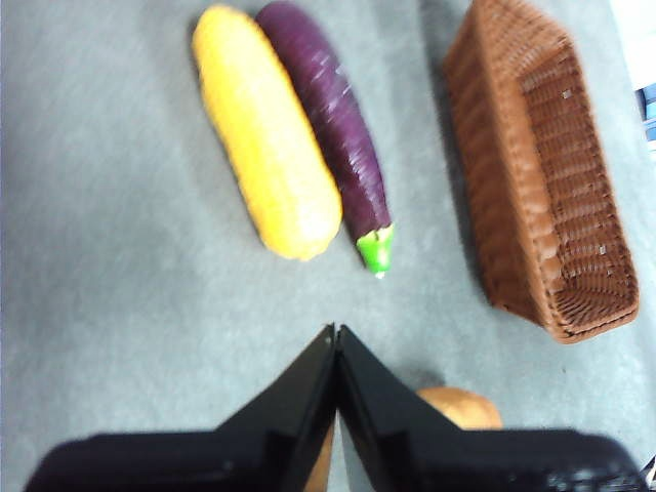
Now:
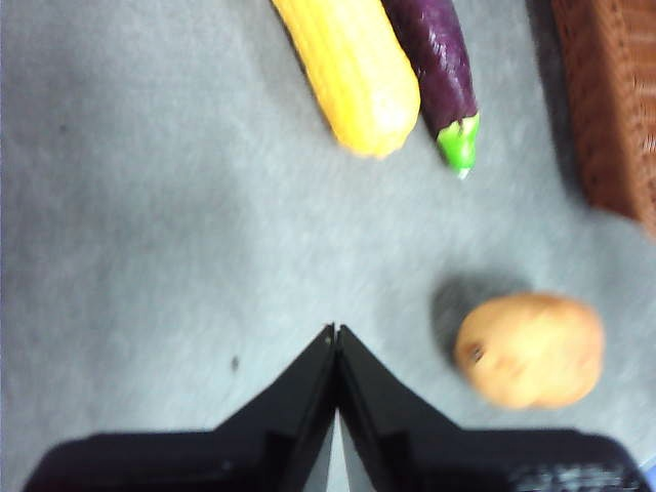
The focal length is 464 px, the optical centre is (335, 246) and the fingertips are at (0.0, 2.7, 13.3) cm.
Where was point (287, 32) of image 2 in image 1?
[223, 148]
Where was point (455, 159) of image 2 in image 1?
[373, 261]
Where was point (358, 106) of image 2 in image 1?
[284, 217]
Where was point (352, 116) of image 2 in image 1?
[278, 225]
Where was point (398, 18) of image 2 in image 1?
[324, 142]
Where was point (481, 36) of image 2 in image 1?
[395, 156]
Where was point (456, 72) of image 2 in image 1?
[373, 189]
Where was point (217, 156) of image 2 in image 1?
[147, 257]
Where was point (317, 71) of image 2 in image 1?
[249, 183]
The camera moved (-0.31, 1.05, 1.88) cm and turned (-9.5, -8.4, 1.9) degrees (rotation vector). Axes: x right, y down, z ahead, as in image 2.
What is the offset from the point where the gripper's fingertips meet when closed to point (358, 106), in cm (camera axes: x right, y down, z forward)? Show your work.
Match in image 1: (284, 217)
Lens distortion: small
Corrected for the turn = (284, 217) rotated by (9.5, 8.4, -1.9) degrees = (350, 139)
Disparity in y = 139 − 106 = 33 px
Pixels from centre = 139 − 246 = -107 px
Depth = (focal length × move down − pixels from centre × move ahead) / disparity = (464 × 1.05 − (-107) × 1.88) / 33 = (487.2 − (-201.16)) / 33 = 688.36 / 33 = 20.9 cm
Right of the camera = (x − centre x) × depth / focal length = (358 − 335) × 20.9 / 464 = 1.0 cm
Down from the camera = (y − centre y) × depth / focal length = (106 − 246) × 20.9 / 464 = -6.3 cm
Offset = (right, down, depth) − fingertips = (1.0, -6.3, 20.9) − (0.0, 2.7, 13.3) = (1.0, -9.0, 7.6) cm
Would the fingertips close on that exact spot? no
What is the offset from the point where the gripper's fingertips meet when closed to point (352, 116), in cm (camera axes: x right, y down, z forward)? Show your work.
Match in image 1: (278, 225)
Lens distortion: small
Corrected for the turn = (278, 225) rotated by (9.5, 8.4, -1.9) degrees = (344, 148)
Disparity in y = 148 − 116 = 32 px
Pixels from centre = 148 − 246 = -98 px
Depth = (focal length × move down − pixels from centre × move ahead) / disparity = (464 × 1.05 − (-98) × 1.88) / 32 = (487.2 − (-184.24)) / 32 = 671.44 / 32 = 21.0 cm
Right of the camera = (x − centre x) × depth / focal length = (352 − 335) × 21.0 / 464 = 0.8 cm
Down from the camera = (y − centre y) × depth / focal length = (116 − 246) × 21.0 / 464 = -5.9 cm
Offset = (right, down, depth) − fingertips = (0.8, -5.9, 21.0) − (0.0, 2.7, 13.3) = (0.8, -8.6, 7.7) cm
Would the fingertips close on that exact spot? no
